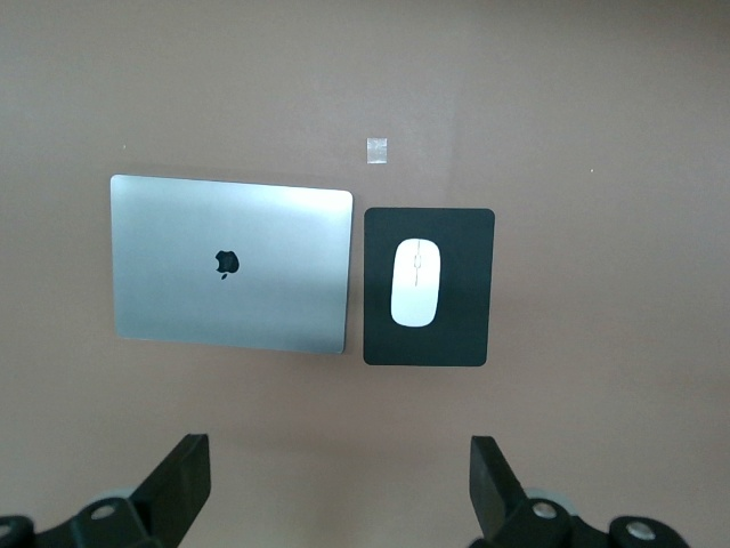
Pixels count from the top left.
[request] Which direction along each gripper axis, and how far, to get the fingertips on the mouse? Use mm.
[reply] right 71, up 41, forward 408
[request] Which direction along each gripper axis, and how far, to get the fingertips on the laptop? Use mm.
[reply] left 175, up 47, forward 405
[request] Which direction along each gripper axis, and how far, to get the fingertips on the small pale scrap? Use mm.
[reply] right 20, up 195, forward 396
